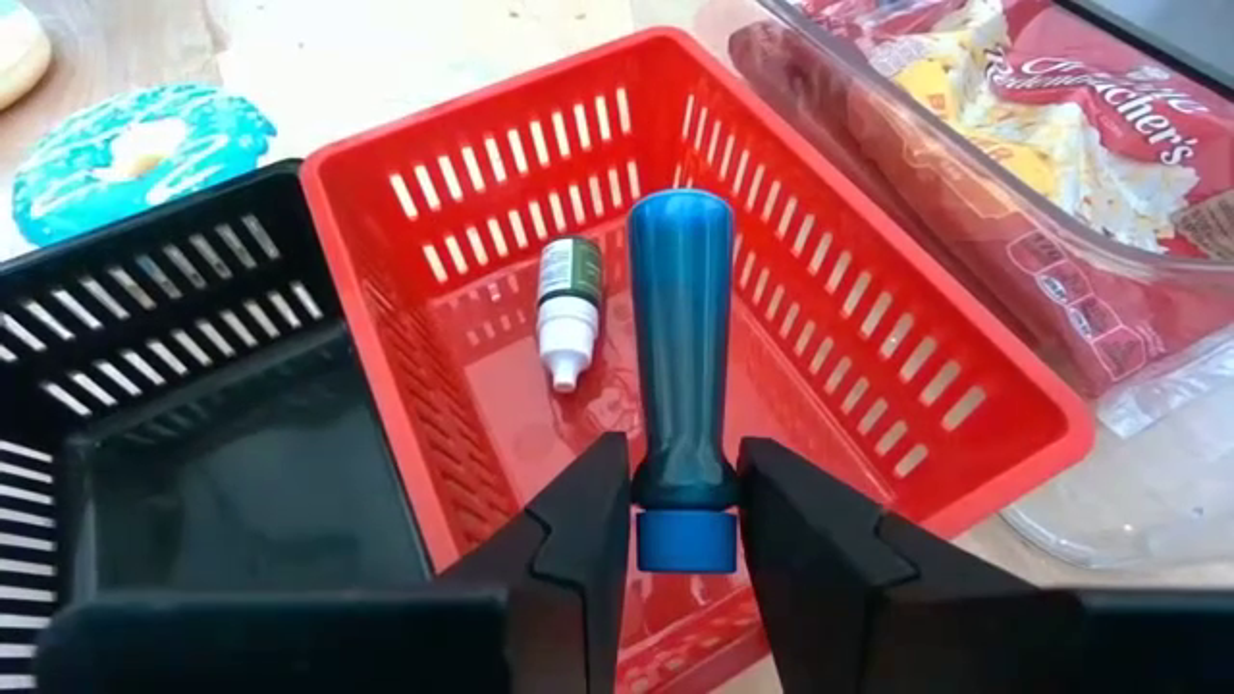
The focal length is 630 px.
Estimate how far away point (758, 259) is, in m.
0.179
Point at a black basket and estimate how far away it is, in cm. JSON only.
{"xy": [213, 453], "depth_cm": 17.9}
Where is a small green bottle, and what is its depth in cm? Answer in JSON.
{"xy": [565, 305], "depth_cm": 17.6}
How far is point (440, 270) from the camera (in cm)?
19.4
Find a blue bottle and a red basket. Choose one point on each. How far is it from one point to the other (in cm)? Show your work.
Blue bottle: at (679, 367), depth ≈ 9.9 cm
Red basket: at (907, 417), depth ≈ 14.9 cm
Gap across the image ≈ 6.1 cm
Depth gap = 14.9 - 9.9 = 5.0 cm
Straight-line distance = √(gap across the image² + depth gap²) = √(6.1² + 5.0²) = 7.9 cm
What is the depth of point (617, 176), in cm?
20.3
